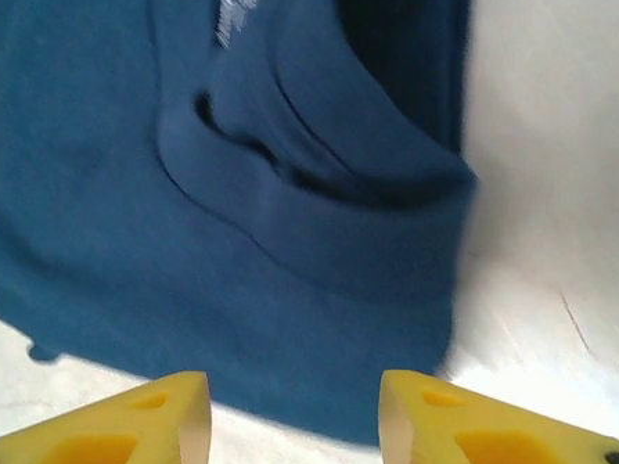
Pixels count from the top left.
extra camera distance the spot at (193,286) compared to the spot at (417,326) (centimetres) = 2.7
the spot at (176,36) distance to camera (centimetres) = 16.0
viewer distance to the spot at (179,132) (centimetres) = 15.5
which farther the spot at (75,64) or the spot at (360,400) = spot at (75,64)
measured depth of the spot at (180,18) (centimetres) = 16.0
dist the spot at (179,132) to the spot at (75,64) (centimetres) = 5.5
